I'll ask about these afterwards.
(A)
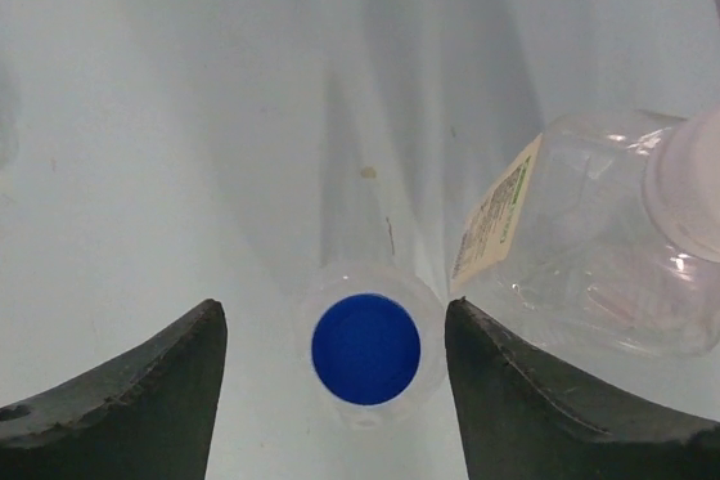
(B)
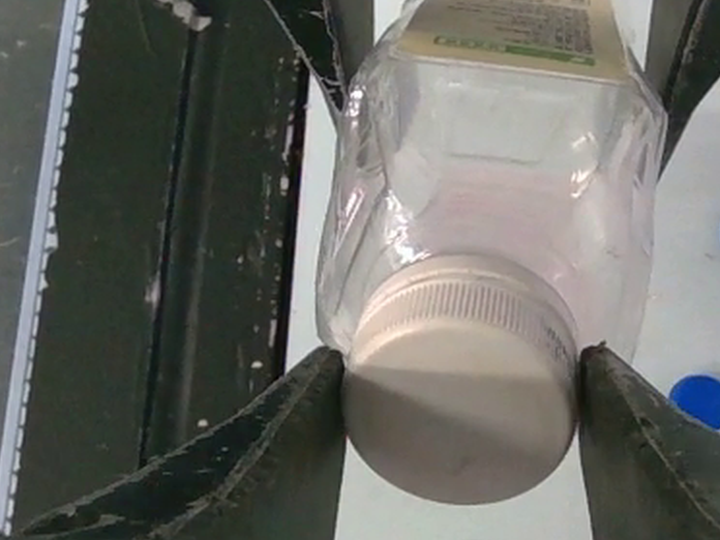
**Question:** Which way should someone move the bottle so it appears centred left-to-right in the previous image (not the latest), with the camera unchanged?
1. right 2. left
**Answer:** 2

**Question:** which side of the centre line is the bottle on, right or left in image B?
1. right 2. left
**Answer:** 1

